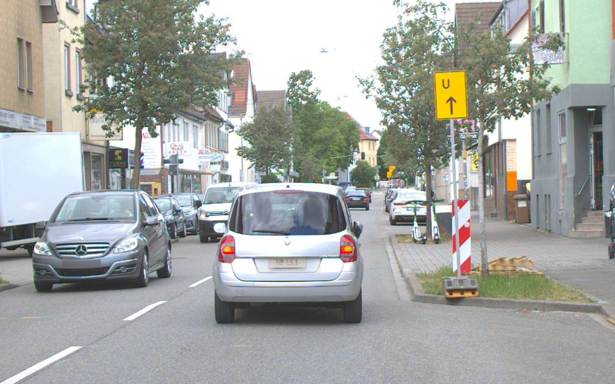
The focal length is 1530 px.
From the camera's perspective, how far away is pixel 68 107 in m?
52.8

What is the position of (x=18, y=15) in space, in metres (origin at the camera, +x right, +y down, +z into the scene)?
(-8.40, -5.12, 44.67)

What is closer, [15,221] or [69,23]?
[15,221]

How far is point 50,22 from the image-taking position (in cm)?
4868

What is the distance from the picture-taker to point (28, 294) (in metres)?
22.9

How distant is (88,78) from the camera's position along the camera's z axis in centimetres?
5525

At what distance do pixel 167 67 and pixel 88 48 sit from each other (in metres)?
11.4

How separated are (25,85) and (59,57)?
25.0 ft

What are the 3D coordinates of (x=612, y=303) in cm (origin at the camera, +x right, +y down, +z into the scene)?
(365, 133, 1836)

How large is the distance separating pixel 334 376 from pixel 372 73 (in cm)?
3337

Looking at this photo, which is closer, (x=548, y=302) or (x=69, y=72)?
(x=548, y=302)

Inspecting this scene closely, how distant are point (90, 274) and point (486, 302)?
285 inches

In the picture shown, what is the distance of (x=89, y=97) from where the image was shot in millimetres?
55166

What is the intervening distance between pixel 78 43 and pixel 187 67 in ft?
31.2

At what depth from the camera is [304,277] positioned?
16136mm

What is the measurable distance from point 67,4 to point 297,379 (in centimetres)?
3929

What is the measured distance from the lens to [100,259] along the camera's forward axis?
2413 cm

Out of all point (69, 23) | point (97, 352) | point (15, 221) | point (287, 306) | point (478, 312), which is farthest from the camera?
point (69, 23)

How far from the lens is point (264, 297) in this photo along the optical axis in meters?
16.2

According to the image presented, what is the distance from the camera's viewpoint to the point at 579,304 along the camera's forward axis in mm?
18660

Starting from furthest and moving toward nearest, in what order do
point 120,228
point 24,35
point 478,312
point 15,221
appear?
point 24,35 > point 15,221 > point 120,228 > point 478,312

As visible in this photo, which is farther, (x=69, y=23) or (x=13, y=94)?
(x=69, y=23)

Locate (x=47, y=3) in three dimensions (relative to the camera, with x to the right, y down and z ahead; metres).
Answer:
(-8.22, -5.92, 48.46)
